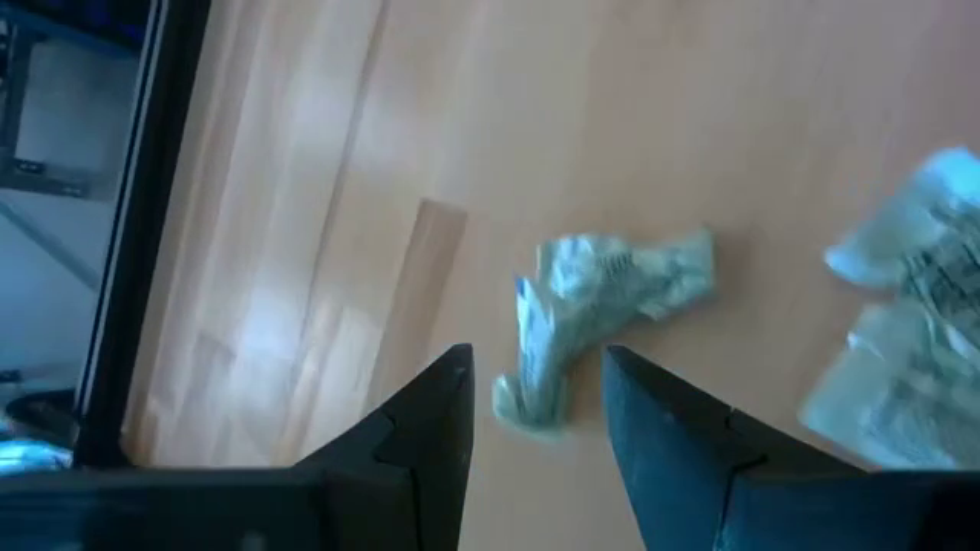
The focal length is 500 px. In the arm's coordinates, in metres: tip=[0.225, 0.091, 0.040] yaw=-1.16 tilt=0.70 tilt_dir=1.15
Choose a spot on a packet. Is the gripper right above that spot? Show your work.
Packet: at (605, 300)
Where the gripper would land: (603, 363)
Error right in the image ≈ 0.003 m
Error up in the image ≈ 0.017 m
Image right, in the arm's axes = (cos(yaw), sin(yaw)) = (cos(-1.16), sin(-1.16)) = (0.399, -0.917)
Image up, in the arm's axes = (-sin(yaw), cos(yaw)) = (0.917, 0.399)
Move = error right * image right + error up * image up = 0.003 * (0.399, -0.917) + 0.017 * (0.917, 0.399) = (0.017, 0.004) m
New position = tip + move = (0.225, 0.091) + (0.017, 0.004) = (0.242, 0.095) m
Distance to move = sqrt(0.017^2 + 0.004^2) = 0.017 m
Lined up (within 0.02 m)? 0.017 < 0.02, so yes
